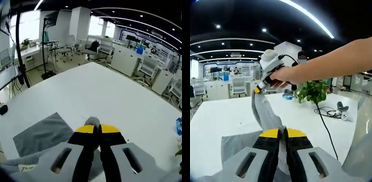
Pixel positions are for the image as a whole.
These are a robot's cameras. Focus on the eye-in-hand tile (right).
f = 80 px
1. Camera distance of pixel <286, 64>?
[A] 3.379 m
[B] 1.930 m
A
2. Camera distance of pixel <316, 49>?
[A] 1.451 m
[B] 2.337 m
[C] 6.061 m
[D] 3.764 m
D
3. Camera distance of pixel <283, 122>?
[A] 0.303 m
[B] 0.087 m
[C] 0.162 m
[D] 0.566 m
D
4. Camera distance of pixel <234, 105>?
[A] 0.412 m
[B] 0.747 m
B
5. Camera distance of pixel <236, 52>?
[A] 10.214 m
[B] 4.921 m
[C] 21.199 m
B
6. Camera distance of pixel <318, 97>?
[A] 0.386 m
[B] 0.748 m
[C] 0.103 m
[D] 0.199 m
B
